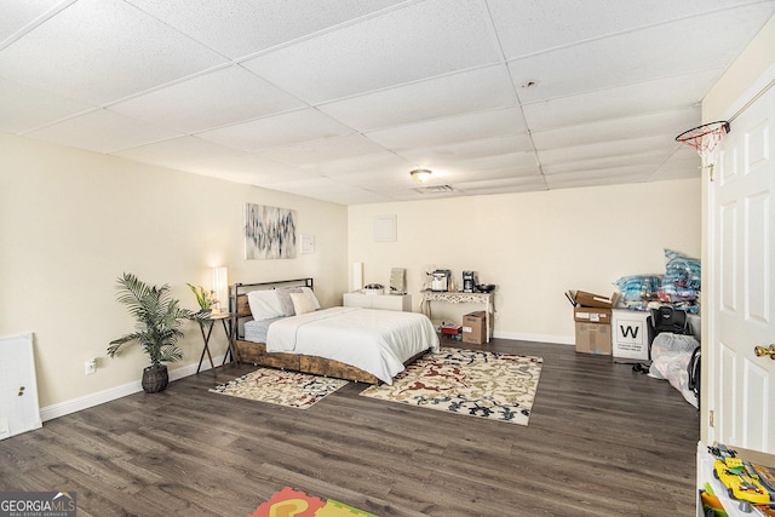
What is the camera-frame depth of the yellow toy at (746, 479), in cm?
115.9
